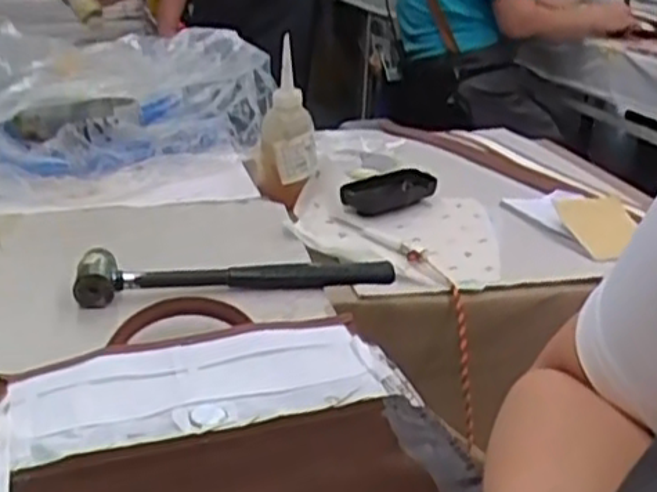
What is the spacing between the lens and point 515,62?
203.3 cm

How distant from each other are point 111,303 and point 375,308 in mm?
215

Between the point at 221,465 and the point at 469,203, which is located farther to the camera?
the point at 469,203

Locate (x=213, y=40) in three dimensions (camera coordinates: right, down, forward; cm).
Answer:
(-12.8, -22.9, 91.8)

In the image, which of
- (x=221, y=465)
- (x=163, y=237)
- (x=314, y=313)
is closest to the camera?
(x=221, y=465)

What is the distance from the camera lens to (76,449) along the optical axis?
44.4 centimetres

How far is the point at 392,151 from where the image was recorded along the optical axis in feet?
3.39

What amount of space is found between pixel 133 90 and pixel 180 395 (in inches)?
18.95

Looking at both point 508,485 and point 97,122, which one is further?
point 97,122

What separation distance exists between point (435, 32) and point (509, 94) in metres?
0.27

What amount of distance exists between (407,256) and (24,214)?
363 mm

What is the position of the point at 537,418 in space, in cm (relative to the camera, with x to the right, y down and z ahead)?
(8.9, 7.3, 35.3)

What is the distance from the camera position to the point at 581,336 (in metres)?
0.36

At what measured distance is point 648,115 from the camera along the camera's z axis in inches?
73.01

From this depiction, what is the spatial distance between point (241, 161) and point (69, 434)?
50.8 centimetres

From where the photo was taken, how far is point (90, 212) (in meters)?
0.79

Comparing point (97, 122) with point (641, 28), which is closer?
point (97, 122)

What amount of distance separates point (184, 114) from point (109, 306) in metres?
0.40

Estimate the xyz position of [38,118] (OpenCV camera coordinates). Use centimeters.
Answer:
(-31.7, -14.0, 89.4)

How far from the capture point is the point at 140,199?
2.698 feet

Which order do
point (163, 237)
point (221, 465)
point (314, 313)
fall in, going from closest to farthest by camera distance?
1. point (221, 465)
2. point (314, 313)
3. point (163, 237)

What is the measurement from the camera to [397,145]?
105.0 cm

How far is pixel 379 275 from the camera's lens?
2.127ft
